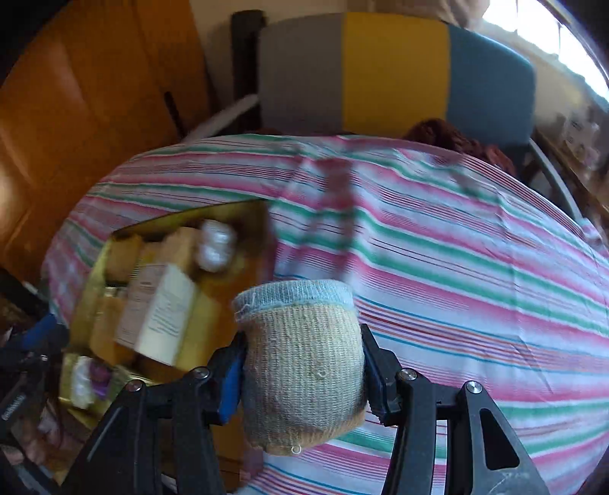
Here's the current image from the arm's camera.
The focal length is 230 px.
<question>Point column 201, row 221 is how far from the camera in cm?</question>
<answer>26.8 centimeters</answer>
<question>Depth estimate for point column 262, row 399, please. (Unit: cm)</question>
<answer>7.7 centimeters</answer>
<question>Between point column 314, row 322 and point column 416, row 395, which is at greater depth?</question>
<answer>point column 314, row 322</answer>
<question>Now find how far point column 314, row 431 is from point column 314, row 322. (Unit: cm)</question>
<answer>4.3 centimeters</answer>
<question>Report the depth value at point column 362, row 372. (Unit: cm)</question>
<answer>8.5 centimeters</answer>
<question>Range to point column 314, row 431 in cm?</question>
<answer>7.1 centimeters</answer>
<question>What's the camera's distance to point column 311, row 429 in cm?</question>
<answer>7.1 centimeters</answer>
